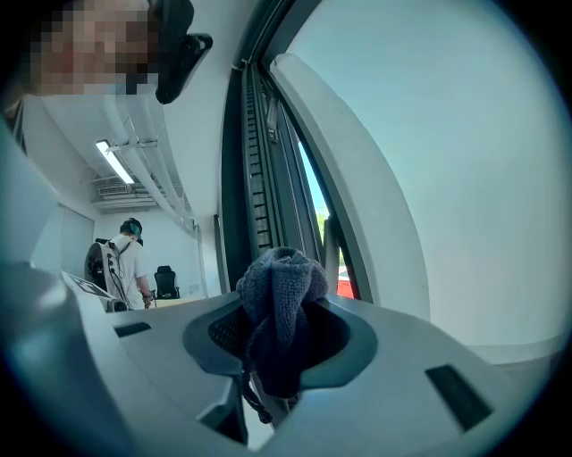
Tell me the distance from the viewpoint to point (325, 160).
0.200 meters

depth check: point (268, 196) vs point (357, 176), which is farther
point (357, 176)

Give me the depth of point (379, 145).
0.149 meters

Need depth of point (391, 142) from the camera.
0.135 meters

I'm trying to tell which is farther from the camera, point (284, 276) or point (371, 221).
point (371, 221)

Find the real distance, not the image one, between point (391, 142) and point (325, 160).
0.099 meters

